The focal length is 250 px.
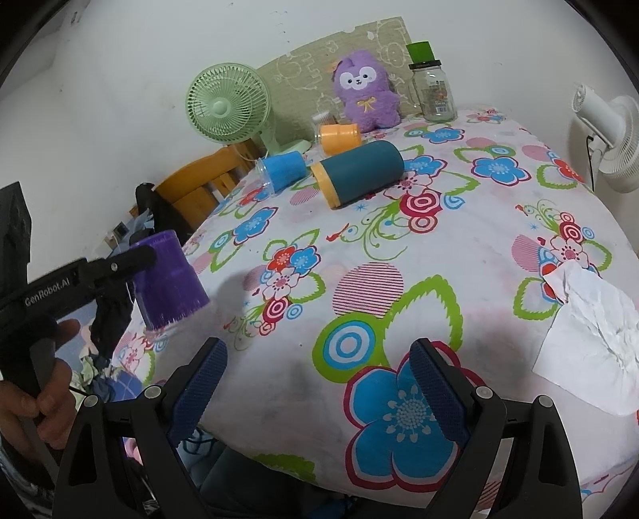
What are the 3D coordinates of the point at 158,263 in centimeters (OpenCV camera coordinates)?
(-12.4, -0.7, 16.2)

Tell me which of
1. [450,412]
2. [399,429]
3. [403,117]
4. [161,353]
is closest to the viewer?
[450,412]

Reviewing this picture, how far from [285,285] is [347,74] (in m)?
0.54

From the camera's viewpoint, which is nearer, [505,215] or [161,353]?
[505,215]

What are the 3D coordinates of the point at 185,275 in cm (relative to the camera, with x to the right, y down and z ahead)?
(-10.5, 0.2, 17.6)

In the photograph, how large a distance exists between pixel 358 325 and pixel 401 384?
0.183 feet

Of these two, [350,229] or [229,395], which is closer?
[229,395]

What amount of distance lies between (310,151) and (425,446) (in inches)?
24.71

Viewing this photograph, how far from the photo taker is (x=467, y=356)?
0.12m

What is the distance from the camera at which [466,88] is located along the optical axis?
0.41 m

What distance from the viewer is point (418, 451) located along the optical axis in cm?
9.7

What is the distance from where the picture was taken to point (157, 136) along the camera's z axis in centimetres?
74.1

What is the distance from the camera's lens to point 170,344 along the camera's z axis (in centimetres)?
25.7

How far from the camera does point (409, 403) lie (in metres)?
0.12

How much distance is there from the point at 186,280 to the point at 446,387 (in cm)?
18.6

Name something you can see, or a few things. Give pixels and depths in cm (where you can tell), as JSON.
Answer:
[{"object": "purple cup", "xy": [170, 281], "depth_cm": 16.6}, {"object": "crumpled tissue", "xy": [590, 335]}]

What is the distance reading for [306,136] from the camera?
0.66 m

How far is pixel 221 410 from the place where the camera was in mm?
165
